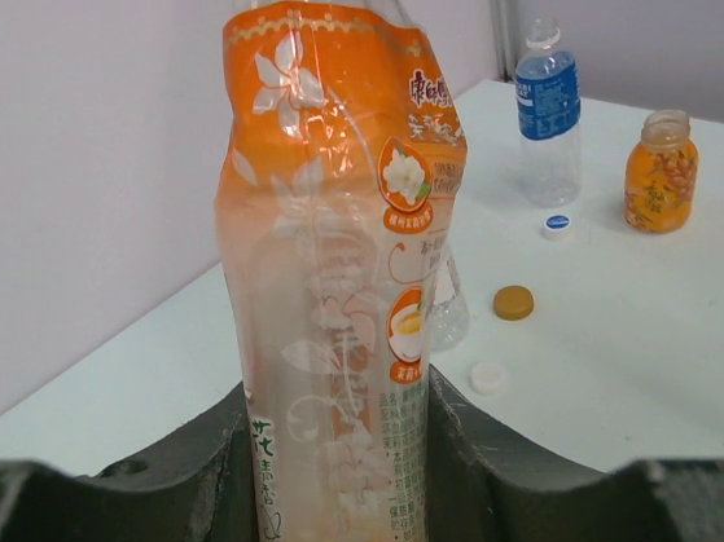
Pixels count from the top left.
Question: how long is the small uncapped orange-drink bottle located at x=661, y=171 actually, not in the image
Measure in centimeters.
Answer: around 11.8 centimetres

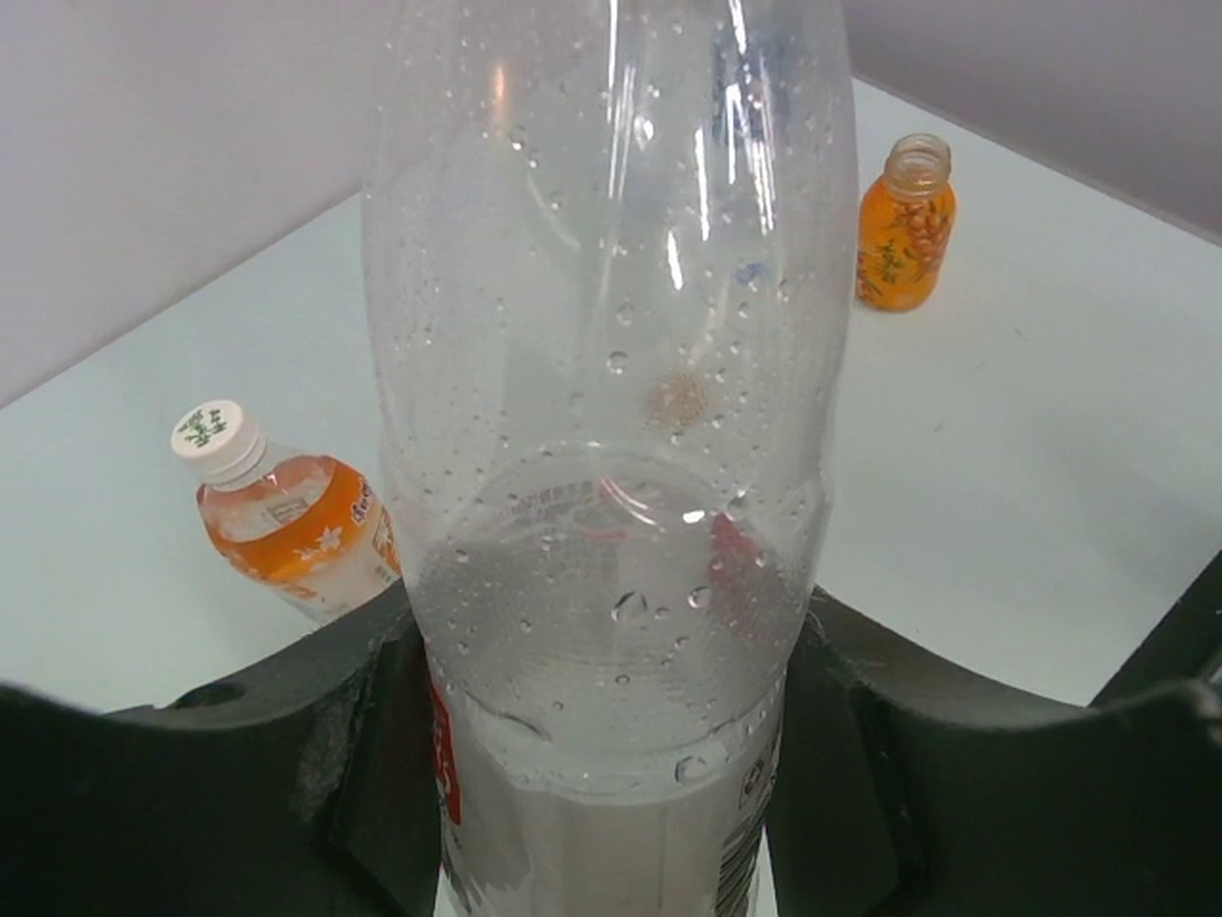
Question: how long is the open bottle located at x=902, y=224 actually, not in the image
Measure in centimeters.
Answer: around 12.1 centimetres

